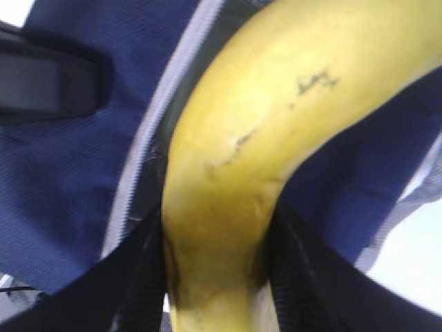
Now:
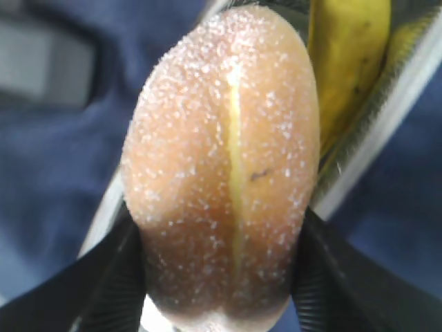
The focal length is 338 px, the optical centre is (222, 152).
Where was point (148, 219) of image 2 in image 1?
moved
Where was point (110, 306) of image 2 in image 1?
on the gripper
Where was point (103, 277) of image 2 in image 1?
on the gripper
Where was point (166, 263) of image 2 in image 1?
moved
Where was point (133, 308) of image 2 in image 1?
on the gripper
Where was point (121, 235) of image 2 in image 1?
on the gripper
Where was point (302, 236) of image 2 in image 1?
on the gripper
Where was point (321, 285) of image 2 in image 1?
on the gripper
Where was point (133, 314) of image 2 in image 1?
on the gripper
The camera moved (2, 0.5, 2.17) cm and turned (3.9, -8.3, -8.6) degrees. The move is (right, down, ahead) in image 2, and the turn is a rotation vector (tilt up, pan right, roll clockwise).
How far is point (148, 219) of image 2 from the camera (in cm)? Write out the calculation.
Match in image 1: it moved, so can't triangulate
Depth: about 8.7 cm
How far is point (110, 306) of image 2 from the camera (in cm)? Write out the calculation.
Match in image 1: it moves with the camera, so can't triangulate
Depth: about 7.2 cm
